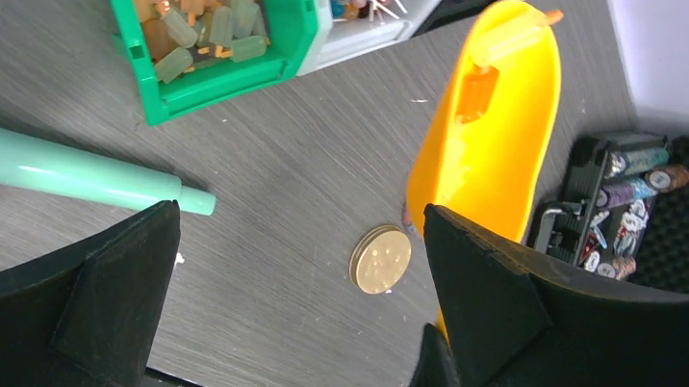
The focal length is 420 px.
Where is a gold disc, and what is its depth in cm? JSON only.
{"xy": [380, 259], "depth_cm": 48.2}
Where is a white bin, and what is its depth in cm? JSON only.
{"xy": [348, 39], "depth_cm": 33.5}
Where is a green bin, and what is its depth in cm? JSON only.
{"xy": [224, 81], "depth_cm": 29.1}
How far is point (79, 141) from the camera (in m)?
0.296
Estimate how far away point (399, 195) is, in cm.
48.3
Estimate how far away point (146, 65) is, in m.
0.231
